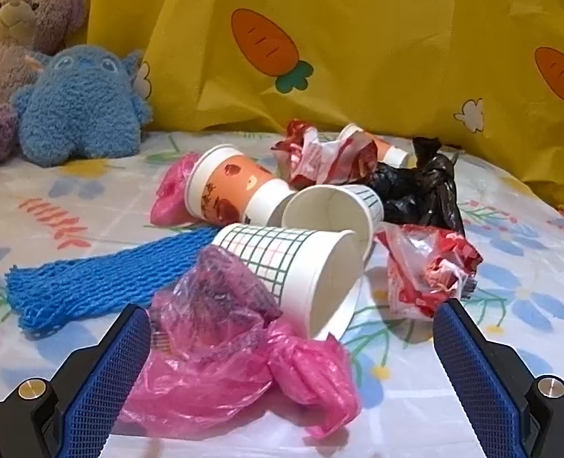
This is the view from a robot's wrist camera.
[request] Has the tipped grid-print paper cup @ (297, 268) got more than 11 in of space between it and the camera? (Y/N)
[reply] N
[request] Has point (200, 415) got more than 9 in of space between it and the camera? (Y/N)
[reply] N
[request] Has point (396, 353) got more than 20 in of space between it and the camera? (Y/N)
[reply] N
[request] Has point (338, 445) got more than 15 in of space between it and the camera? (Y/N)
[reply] N
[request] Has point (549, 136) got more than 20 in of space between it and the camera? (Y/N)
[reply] Y
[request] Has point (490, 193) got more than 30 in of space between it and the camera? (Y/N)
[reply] N
